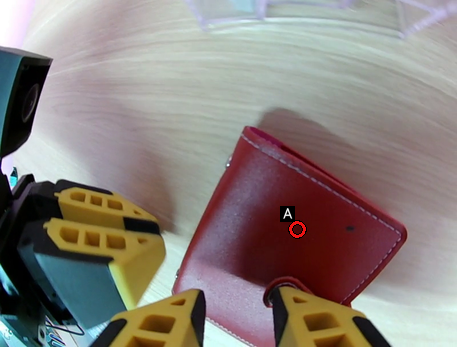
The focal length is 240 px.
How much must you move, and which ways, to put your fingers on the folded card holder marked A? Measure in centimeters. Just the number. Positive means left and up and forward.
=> (-2.0, 3.0, 1.0)
